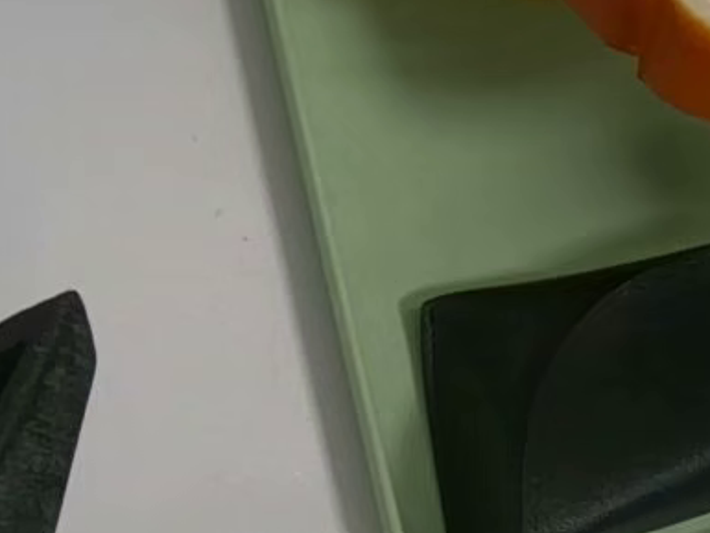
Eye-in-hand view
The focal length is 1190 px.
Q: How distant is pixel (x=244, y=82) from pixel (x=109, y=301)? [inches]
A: 2.6
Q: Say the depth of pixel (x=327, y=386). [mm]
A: 305
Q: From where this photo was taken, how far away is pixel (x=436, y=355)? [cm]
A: 30.3
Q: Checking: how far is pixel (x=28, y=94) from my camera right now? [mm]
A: 296
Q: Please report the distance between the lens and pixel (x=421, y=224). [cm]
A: 31.9
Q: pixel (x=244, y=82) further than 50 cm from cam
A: No.
